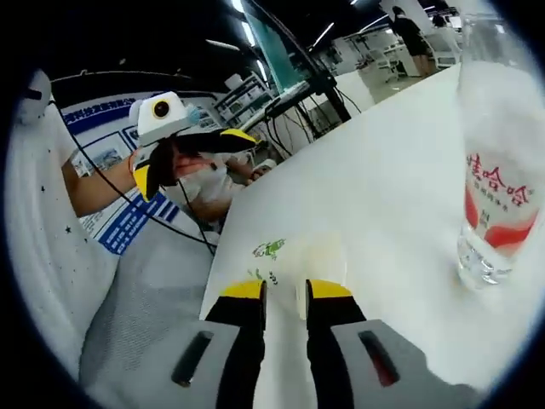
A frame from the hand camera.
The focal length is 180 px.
[request] What depth does the camera see the spot at (240, 203) at?
[reply] The depth is 45.3 cm.
[request] From where the camera stands, is the spot at (409, 319) or the spot at (164, 259) closer?
[reply] The spot at (409, 319) is the nearer one.
[request] How far away from the viewer does the spot at (415, 277) sit?
[reply] Around 10.1 cm.
[request] Under 5 cm from the camera, the spot at (386, 291)?
[reply] no
[request] I'd like the distance from the camera to the spot at (276, 105).
[reply] I'd estimate 38.7 cm.
[request] dist the spot at (276, 105) to the spot at (164, 259)?
[reply] I'd say 41.2 cm.
